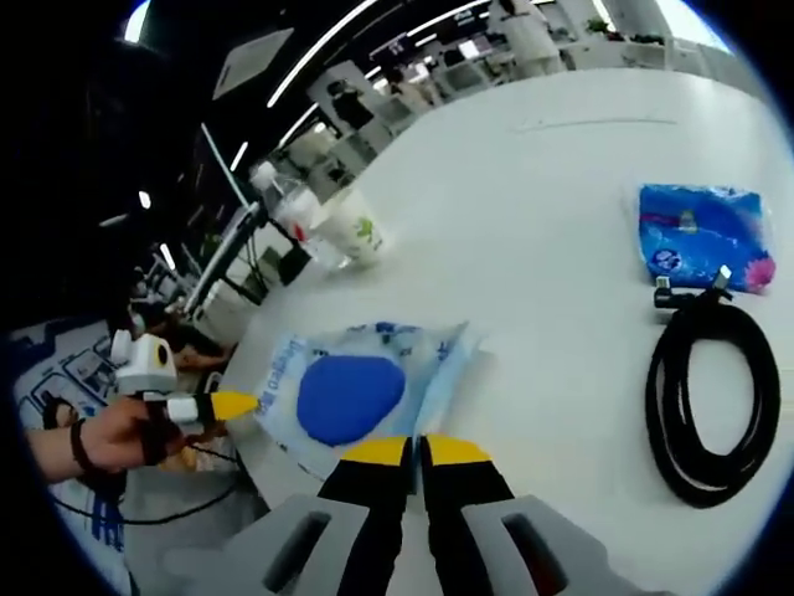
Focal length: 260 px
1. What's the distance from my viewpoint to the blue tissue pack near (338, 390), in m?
0.186 m
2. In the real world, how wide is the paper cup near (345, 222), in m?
0.055 m
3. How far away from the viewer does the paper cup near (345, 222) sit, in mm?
254 mm
